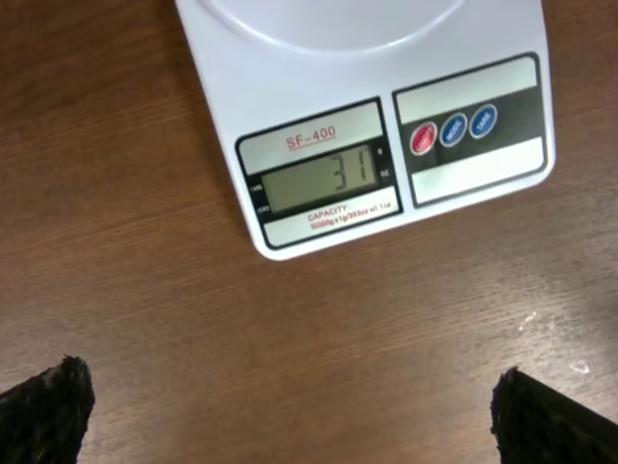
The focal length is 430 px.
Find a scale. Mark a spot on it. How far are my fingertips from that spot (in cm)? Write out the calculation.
Where the fingertips would meet: pixel (296, 391), depth ≈ 9.5 cm
Scale: pixel (473, 66), depth ≈ 18.9 cm
Ahead = object depth - fingertip depth = 18.9 - 9.5 = 9.4 cm
Right of the fingertips ≈ 7.8 cm
Down from the fingertips ≈ -11.0 cm
Distance = sqrt(ahead^2 + right^2 + down^2) = sqrt(9.4^2 + 7.8^2 + (-11.0)^2) = 16.4 cm
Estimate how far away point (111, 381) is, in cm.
23.4
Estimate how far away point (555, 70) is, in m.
0.213
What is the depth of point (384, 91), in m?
0.190
